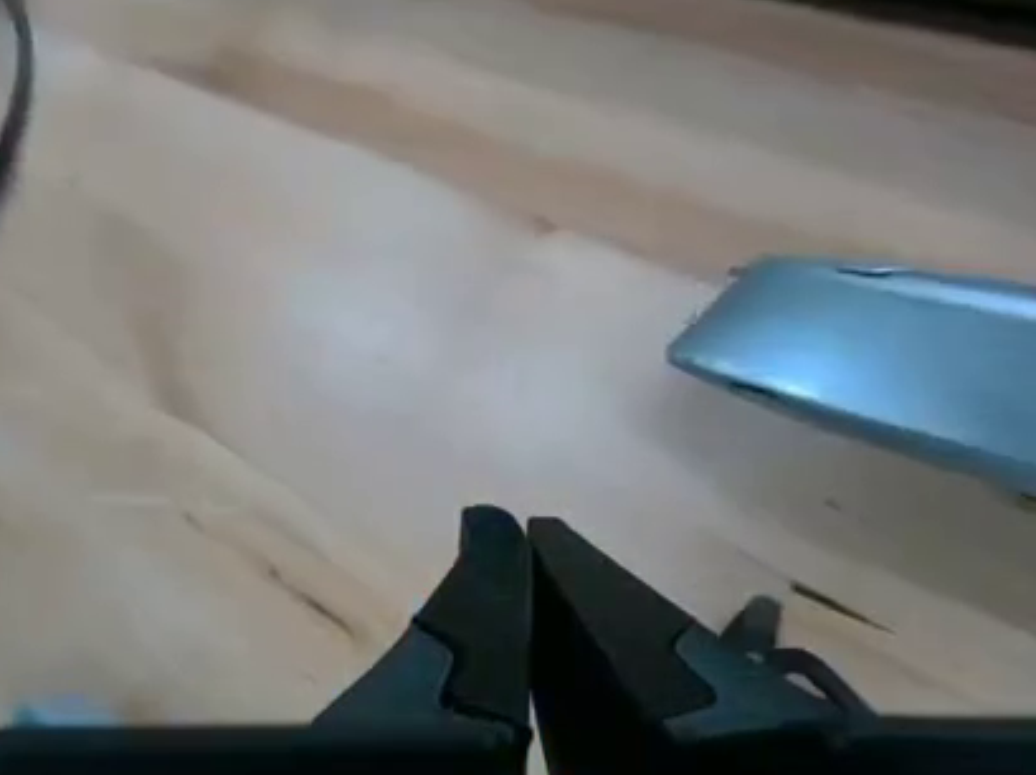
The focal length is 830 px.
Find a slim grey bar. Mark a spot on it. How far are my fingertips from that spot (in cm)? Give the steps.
Where the fingertips would meet: pixel (536, 560), depth: about 10.9 cm
Slim grey bar: pixel (984, 403), depth: about 11.9 cm
Ahead = object depth - fingertip depth = 11.9 - 10.9 = 1.0 cm
Right of the fingertips: about 6.6 cm
Down from the fingertips: about -2.1 cm
Total distance = sqrt(ahead^2 + right^2 + down^2) = sqrt(1.0^2 + 6.6^2 + (-2.1)^2) = 7.0 cm
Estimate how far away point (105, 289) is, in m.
0.25
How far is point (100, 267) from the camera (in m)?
0.25
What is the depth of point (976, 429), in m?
0.12
